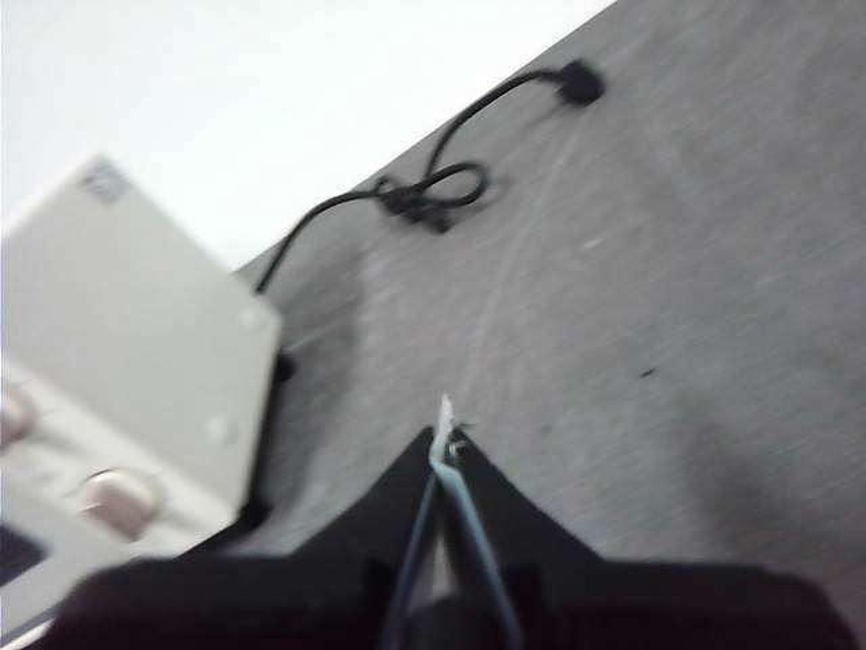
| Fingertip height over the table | 0.118m |
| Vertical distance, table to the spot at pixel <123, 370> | 0.120m |
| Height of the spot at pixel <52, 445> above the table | 0.122m |
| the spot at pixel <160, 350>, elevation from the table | 0.107m |
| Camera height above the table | 0.202m |
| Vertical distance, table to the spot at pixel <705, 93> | 0.000m |
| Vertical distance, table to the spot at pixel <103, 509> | 0.084m |
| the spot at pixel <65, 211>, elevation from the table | 0.189m |
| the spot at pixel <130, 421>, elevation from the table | 0.106m |
